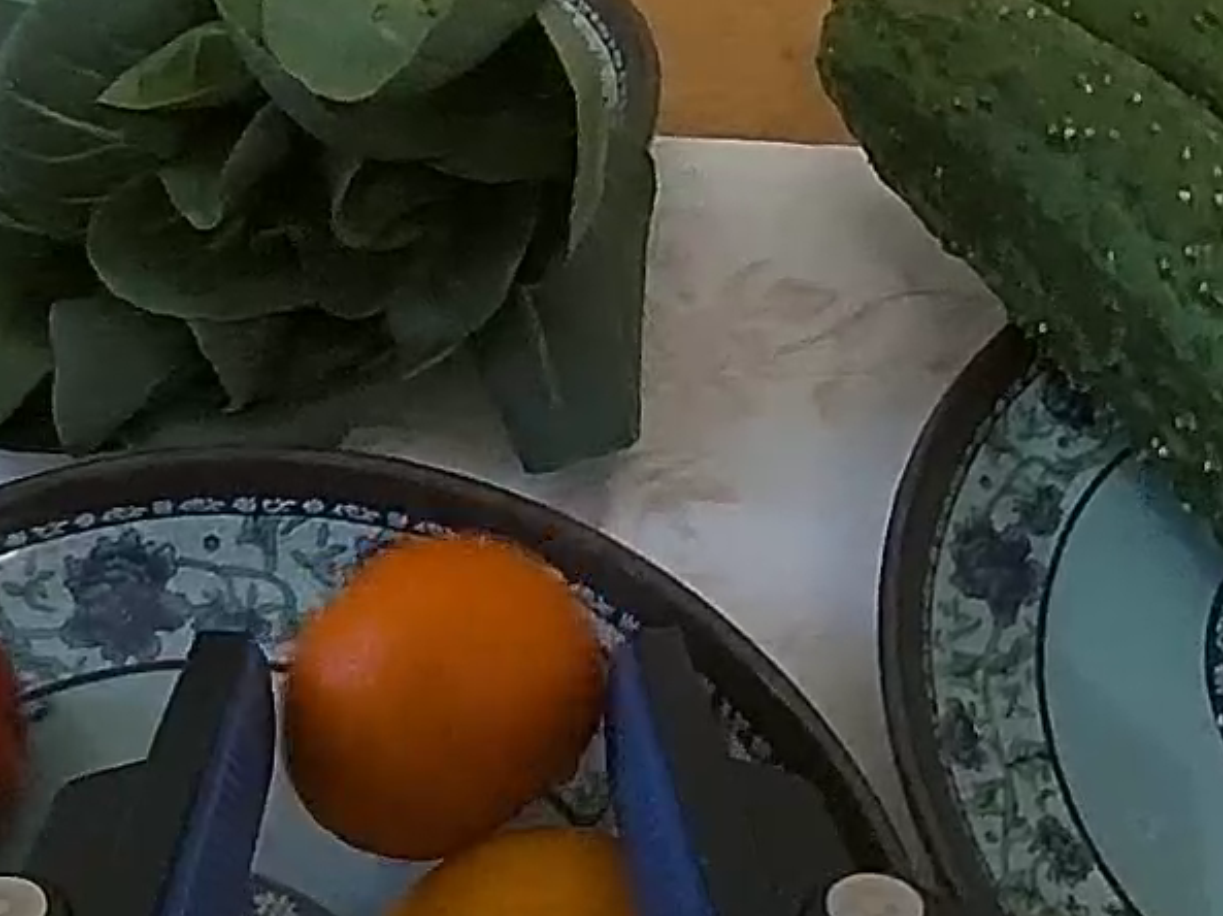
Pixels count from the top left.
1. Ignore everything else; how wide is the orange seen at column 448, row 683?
About 31 mm
